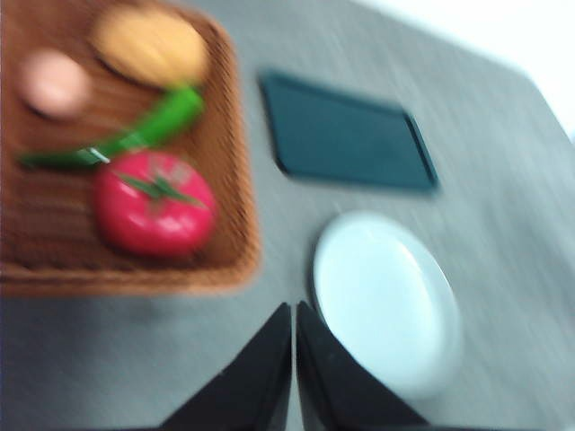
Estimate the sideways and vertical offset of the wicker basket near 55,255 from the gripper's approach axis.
The in-plane displacement from the gripper axis to the wicker basket near 55,255 amounts to 6.6 inches to the left and 2.2 inches down.
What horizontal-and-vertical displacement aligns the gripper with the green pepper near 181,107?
To center the green pepper near 181,107 on the tool axis, the gripper moves 4.0 inches to the left and 1.4 inches up.
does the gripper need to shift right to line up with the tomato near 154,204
no
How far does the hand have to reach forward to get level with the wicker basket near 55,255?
Moving straight along its axis, the tool tip reaches the level of the wicker basket near 55,255 after 6.1 inches.
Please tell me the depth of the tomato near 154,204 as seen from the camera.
The distance between the lens and the tomato near 154,204 is 10.7 inches.
